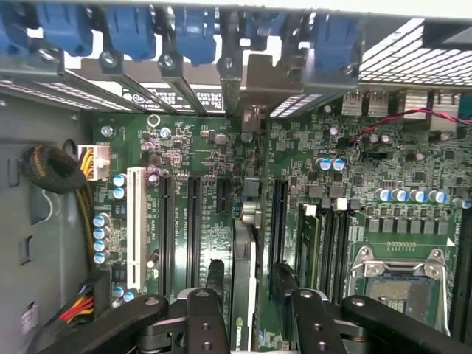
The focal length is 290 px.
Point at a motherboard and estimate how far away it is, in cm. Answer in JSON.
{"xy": [359, 212], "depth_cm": 21.5}
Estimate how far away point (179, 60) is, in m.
0.097
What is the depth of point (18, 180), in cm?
14.7
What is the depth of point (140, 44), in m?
0.087
